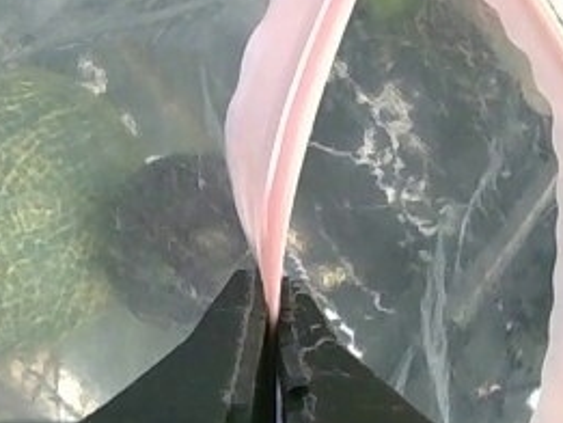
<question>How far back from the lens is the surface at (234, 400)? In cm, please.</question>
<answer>8.8 centimetres.</answer>
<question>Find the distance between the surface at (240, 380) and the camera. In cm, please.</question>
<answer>9.4 centimetres.</answer>
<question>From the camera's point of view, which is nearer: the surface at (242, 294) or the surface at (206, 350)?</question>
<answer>The surface at (206, 350).</answer>
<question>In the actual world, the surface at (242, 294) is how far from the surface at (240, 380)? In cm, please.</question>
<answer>3.3 centimetres.</answer>
